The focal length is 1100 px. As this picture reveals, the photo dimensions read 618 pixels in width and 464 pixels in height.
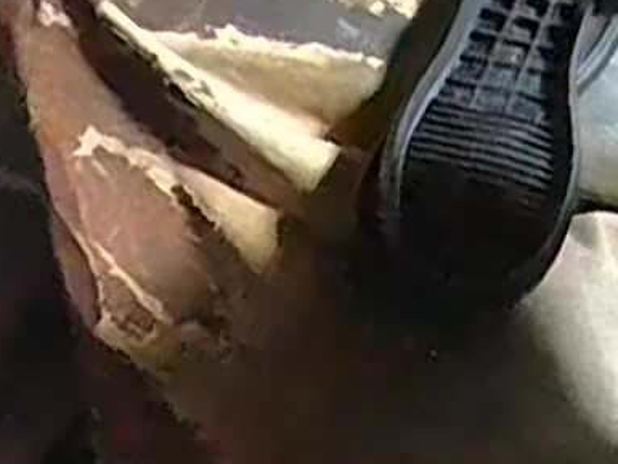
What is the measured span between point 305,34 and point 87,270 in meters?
0.20

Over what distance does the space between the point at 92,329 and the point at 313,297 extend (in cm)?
13.9

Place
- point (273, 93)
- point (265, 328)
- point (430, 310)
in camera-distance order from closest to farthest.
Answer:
1. point (430, 310)
2. point (265, 328)
3. point (273, 93)

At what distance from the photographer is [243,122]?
26.20 inches

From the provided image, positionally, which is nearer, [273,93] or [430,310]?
[430,310]

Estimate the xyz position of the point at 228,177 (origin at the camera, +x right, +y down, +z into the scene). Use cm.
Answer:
(-4.8, -3.3, 67.6)

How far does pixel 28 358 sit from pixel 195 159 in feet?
0.88

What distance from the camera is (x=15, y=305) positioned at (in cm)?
86.3

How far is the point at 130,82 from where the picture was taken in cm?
70.2

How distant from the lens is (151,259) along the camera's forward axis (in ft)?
2.17

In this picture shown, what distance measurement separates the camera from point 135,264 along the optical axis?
2.183 ft

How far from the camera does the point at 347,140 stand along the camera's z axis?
2.161 feet

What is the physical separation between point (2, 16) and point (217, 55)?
0.540ft

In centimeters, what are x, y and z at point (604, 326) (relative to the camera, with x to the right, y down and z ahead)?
(15.9, 5.1, 58.1)

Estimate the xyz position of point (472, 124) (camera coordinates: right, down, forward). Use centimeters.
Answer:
(9.2, -6.1, 61.1)

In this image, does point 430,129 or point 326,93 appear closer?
point 430,129

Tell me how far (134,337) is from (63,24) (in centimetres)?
22.1

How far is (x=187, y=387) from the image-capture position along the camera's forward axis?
63.0 centimetres

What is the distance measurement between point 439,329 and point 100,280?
0.22 m

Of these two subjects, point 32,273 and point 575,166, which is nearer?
point 575,166

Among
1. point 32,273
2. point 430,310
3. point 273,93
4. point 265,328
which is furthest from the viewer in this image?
point 32,273

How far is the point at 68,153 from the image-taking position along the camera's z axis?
0.70 m

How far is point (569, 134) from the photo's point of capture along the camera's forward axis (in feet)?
2.02
